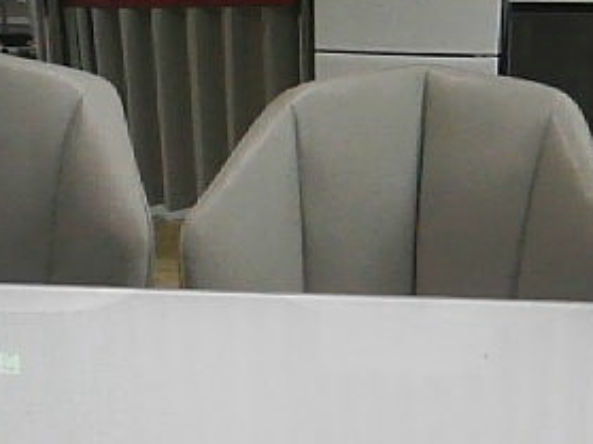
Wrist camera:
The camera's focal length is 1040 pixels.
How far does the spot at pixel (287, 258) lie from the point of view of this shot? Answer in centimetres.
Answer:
Its depth is about 116.0 cm.
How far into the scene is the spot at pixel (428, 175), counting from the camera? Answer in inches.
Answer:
Somewhere near 46.2 in.
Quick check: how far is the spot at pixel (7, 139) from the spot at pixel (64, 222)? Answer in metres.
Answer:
roughly 0.128 m
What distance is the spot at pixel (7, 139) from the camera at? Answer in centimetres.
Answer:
Its depth is about 122.6 cm.
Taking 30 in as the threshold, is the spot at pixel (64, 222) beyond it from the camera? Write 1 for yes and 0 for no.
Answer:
1
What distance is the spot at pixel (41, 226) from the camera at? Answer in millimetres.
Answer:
Somewhere near 1201 mm.
